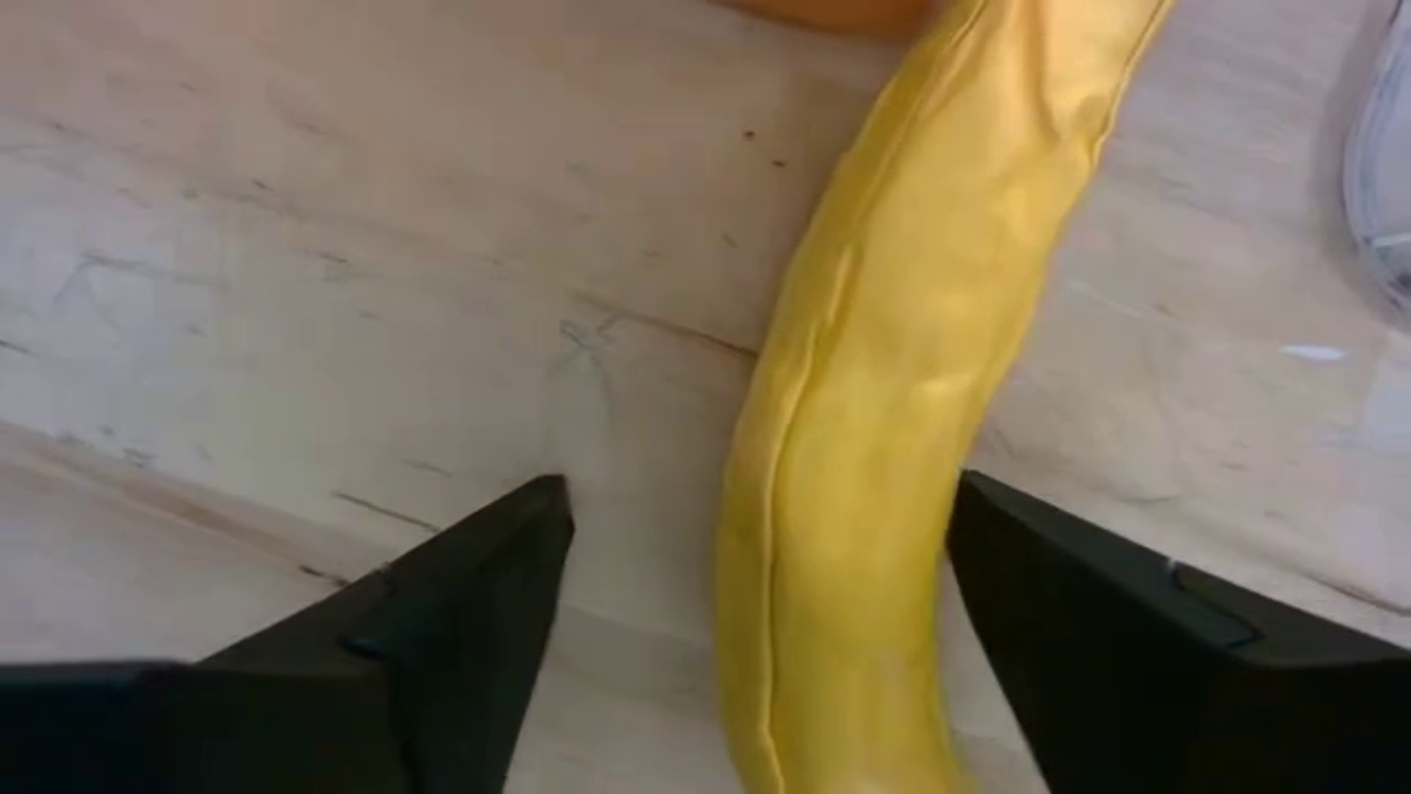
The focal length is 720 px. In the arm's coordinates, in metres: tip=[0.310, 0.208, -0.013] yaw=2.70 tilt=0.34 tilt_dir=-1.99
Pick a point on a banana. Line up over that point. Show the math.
Banana: pixel (882, 420)
Spot straight below the gripper: (771, 514)
Error right in the image ≈ 0.012 m
Error up in the image ≈ 0.015 m
Image right, in the arm's axes = (cos(yaw), sin(yaw)) = (cos(2.70), sin(2.70)) = (-0.904, 0.427)
Image up, in the arm's axes = (-sin(yaw), cos(yaw)) = (-0.427, -0.904)
Move = error right × image right + error up × image up = 0.012 × (-0.904, 0.427) + 0.015 × (-0.427, -0.904) = (-0.017, -0.008) m
Goal = tip + move = (0.310, 0.208) + (-0.017, -0.008) = (0.293, 0.200) m
Distance to move = √((-0.017)² + (-0.008)²) = 0.019 m
Lined up already (within 0.02 m)? 0.019 < 0.02, so yes
